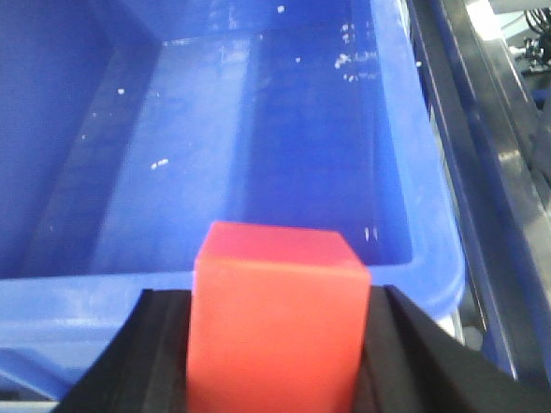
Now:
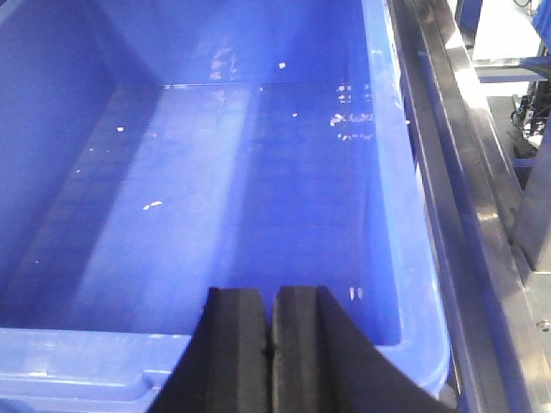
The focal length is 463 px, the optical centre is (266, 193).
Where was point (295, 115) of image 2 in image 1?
[298, 60]
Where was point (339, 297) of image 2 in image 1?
[354, 238]
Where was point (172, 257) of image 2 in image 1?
[184, 213]
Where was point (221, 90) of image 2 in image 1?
[220, 41]
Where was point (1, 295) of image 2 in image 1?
[20, 262]
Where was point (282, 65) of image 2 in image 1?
[280, 9]
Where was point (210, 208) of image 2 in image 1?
[217, 162]
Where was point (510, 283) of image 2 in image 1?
[531, 209]
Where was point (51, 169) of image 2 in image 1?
[56, 136]
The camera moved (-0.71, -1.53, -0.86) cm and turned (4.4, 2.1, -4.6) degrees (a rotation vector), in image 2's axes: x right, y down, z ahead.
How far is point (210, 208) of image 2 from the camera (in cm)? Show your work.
In image 1: (217, 162)
Lens distortion: small
Without the rotation = (217, 162) rotated by (-4.4, -2.1, 4.6) degrees = (201, 193)
Disparity in y = 193 - 208 = -15 px
Pixels from centre = 193 - 193 = 0 px
Depth = (focal length * move down - pixels from centre * move ahead) / disparity = (463 * (-1.53) - 0 * (-0.86)) / (-15) = (-708.39 - 0) / (-15) = -708.39 / (-15) = 47.2 cm
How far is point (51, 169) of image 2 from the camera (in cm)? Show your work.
In image 1: (56, 136)
Lens distortion: small
Without the rotation = (56, 136) rotated by (-4.4, -2.1, 4.6) degrees = (41, 154)
Disparity in y = 154 - 169 = -15 px
Pixels from centre = 154 - 193 = -39 px
Depth = (focal length * move down - pixels from centre * move ahead) / disparity = (463 * (-1.53) - (-39) * (-0.86)) / (-15) = (-708.39 - 33.54) / (-15) = -741.93 / (-15) = 49.5 cm
